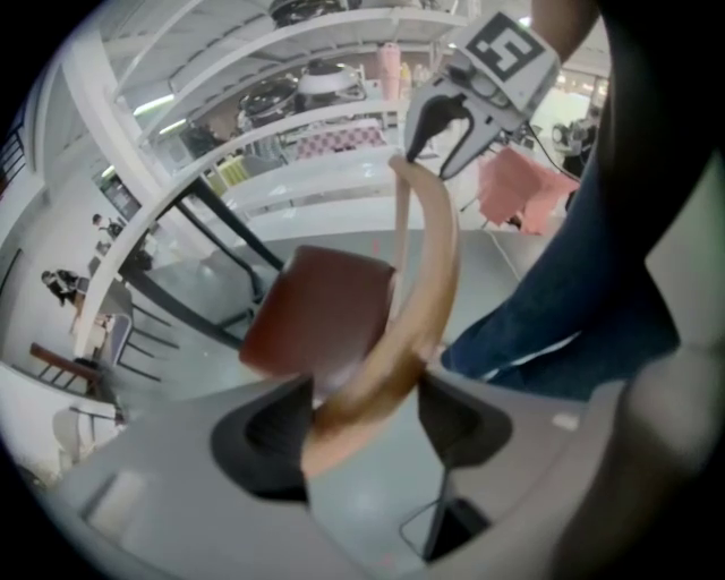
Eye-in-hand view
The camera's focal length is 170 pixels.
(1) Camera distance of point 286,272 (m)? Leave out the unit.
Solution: 0.472
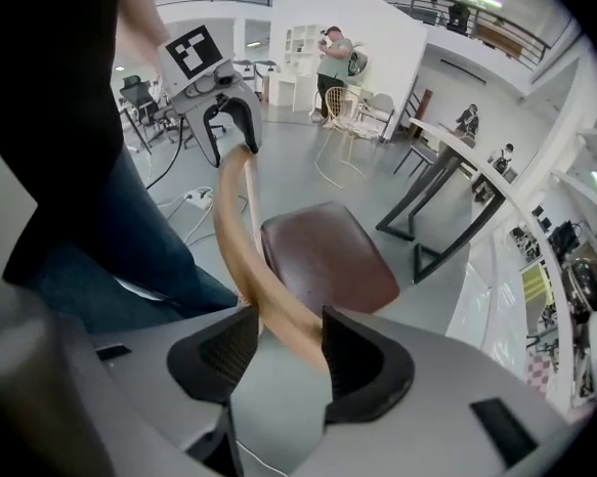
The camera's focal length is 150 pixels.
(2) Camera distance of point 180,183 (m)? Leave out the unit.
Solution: 1.085
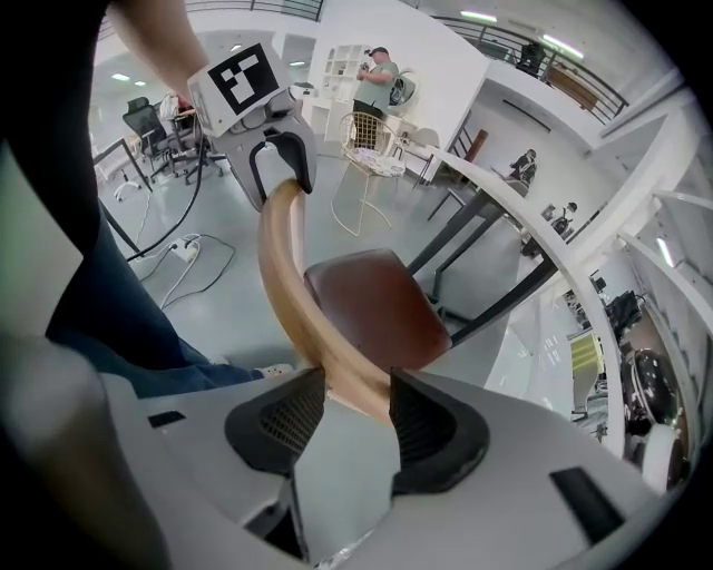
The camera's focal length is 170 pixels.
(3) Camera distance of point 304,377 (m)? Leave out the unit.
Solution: 0.091
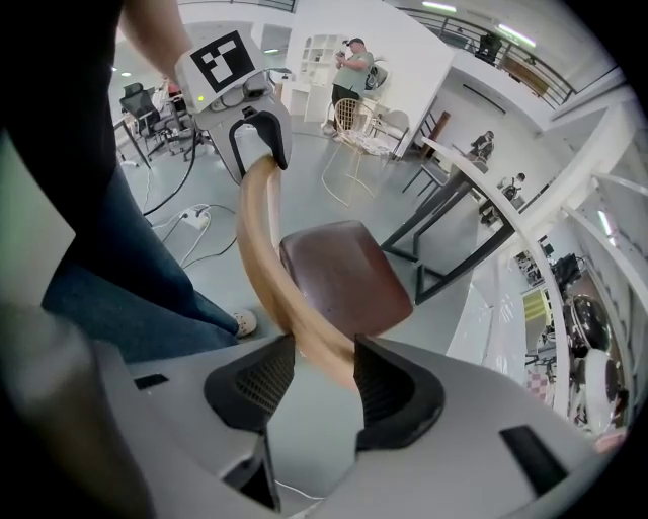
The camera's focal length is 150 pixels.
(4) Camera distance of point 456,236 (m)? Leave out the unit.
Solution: 1.481
